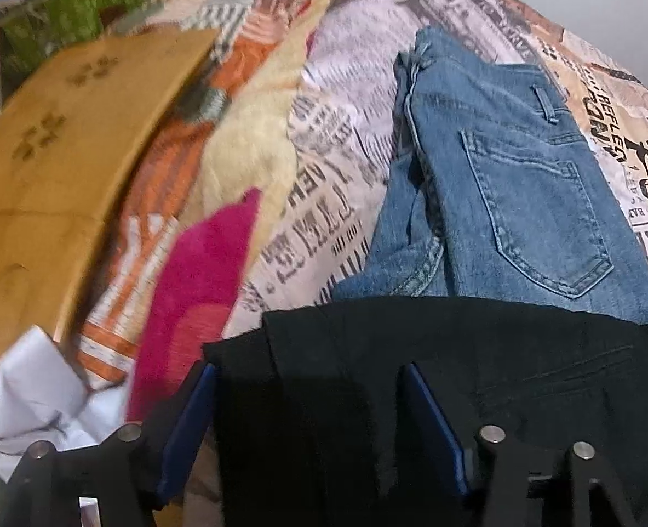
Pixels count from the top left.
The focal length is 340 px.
Question: Is pixel [257, 229] more remote from the camera than pixel [342, 410]? Answer yes or no.
Answer: Yes.

Question: What's the distance to pixel [403, 472] from the camera position, in mm?
Answer: About 100 millimeters.

Question: What's the distance from my viewpoint to pixel [48, 126], in mm?
Answer: About 267 millimeters.

Question: Which one is farther, camera-wise: pixel [402, 330] or pixel [273, 472]?
Answer: Pixel [402, 330].

Question: Say whether pixel [227, 273] is located less than 50 millimeters from the camera that shot this. Answer yes or no.
Answer: No.

Question: Length of the straight line joining pixel [257, 229] and pixel [342, 410], in mm?
Answer: About 80 millimeters.

Question: How much is the distance from pixel [273, 472] to pixel [227, 273], in mm?
Answer: About 79 millimeters.

